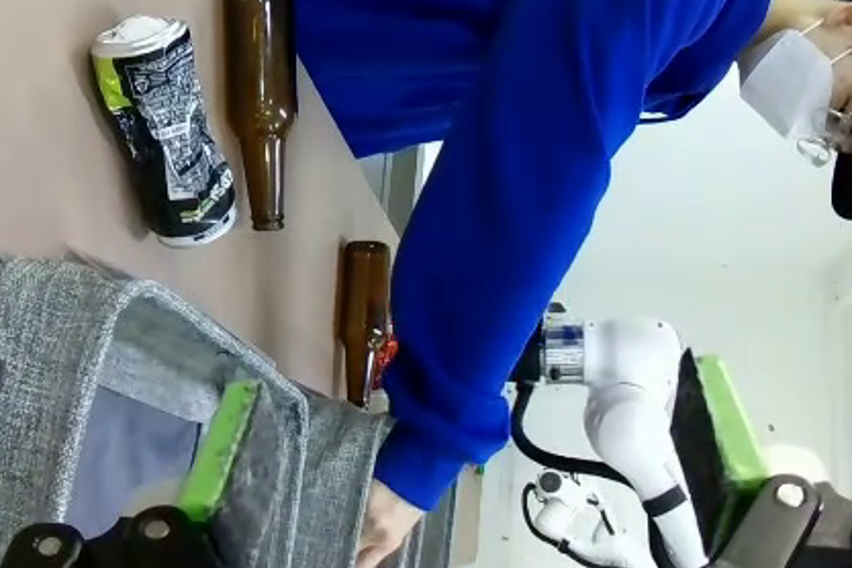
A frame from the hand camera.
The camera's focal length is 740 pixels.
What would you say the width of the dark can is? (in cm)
5.4
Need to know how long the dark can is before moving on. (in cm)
13.7
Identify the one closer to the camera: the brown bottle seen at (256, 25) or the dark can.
dark can
